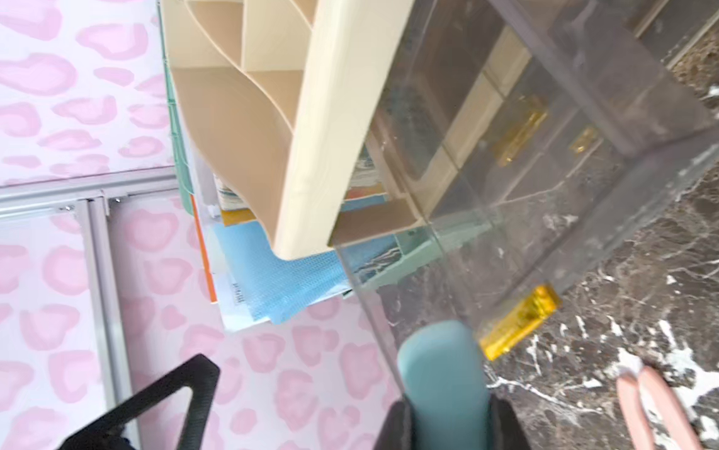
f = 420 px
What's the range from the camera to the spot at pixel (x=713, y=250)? 253 mm
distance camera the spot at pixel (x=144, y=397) 243 mm
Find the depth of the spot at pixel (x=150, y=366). 723 mm
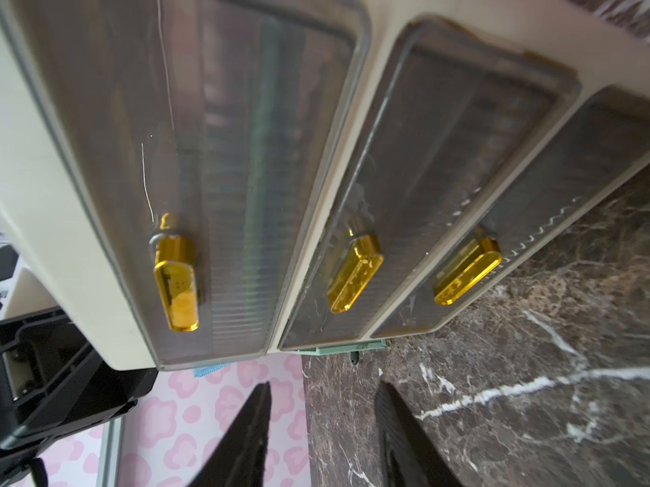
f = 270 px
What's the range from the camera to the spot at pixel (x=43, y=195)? 73 mm
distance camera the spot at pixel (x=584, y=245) 158 mm
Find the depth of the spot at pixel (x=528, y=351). 186 mm
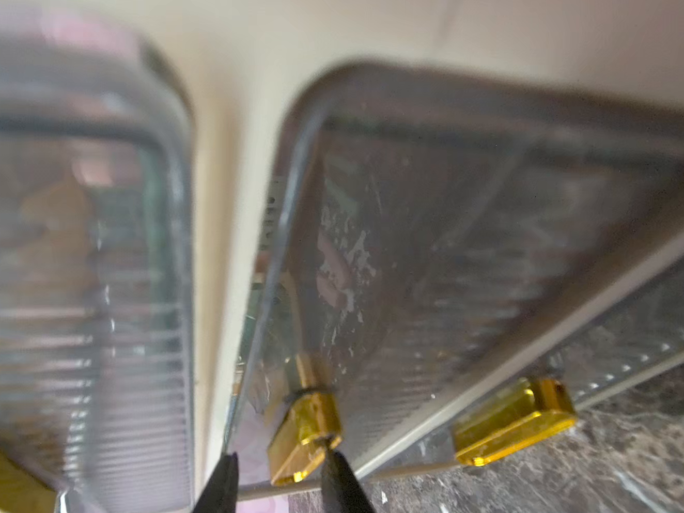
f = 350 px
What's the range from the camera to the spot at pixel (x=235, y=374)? 76 mm
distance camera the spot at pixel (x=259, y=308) 64 mm
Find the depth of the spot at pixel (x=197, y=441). 92 mm
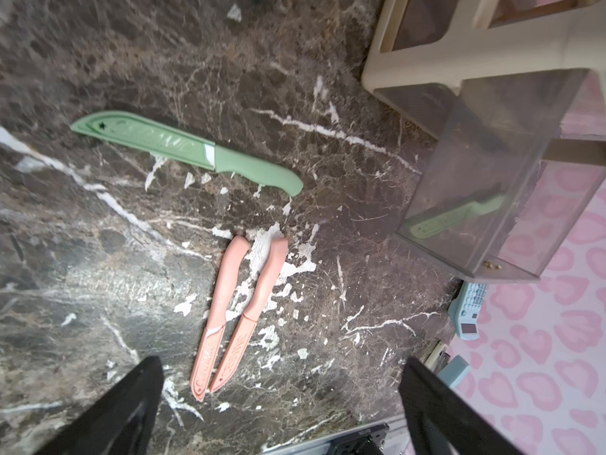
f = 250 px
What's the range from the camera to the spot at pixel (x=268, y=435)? 354 mm
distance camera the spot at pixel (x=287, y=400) 352 mm
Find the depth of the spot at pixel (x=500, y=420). 664 mm
